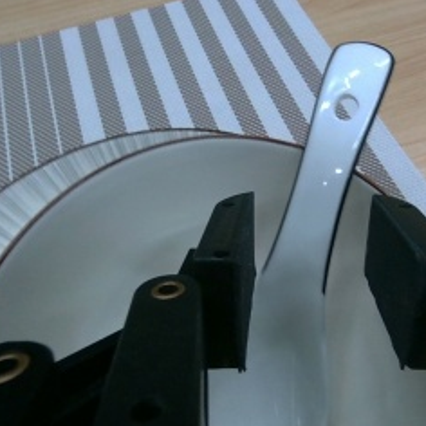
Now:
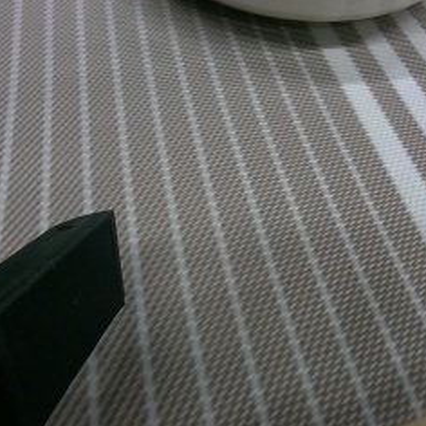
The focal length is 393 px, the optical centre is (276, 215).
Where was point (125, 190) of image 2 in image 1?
out of view
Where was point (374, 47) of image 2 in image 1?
out of view
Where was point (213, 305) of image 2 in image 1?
out of view
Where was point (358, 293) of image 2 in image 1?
out of view
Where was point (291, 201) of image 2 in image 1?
out of view
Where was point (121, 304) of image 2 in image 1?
on the gripper
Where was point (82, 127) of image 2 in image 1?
out of view
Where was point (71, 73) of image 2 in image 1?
out of view
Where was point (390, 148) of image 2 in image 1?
out of view
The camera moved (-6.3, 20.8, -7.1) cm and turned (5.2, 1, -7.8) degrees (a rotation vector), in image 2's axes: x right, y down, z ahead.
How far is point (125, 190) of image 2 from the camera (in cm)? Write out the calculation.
In image 1: out of view, so can't triangulate
Estimated depth ≈ 12.9 cm
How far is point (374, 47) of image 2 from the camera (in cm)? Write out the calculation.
In image 1: out of view, so can't triangulate
Estimated depth ≈ 18.1 cm
